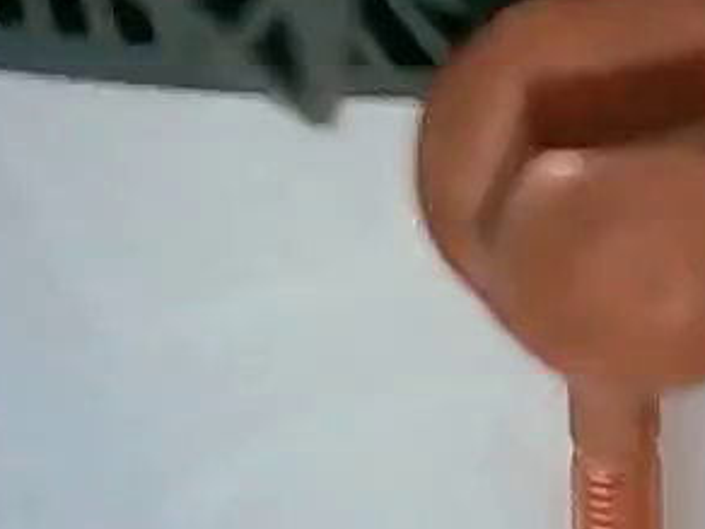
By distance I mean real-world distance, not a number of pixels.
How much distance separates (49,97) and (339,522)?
10.8cm

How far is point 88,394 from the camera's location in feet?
0.724

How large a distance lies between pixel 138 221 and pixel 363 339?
0.054 metres

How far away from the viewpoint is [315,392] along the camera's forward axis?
9.08 inches

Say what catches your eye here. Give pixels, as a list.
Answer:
- bolt (650, 175)

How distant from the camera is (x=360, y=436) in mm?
230

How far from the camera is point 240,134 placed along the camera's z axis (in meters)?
0.243

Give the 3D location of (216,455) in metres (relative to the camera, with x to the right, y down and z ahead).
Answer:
(-0.028, 0.039, 0.223)

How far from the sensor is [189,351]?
0.227 metres

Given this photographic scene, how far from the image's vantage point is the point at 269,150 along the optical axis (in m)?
0.244

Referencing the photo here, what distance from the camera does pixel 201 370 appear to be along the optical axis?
8.94 inches

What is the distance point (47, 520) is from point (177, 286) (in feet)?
0.175

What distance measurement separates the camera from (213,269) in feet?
0.765

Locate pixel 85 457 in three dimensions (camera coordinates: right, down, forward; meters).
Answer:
(-0.053, 0.038, 0.217)
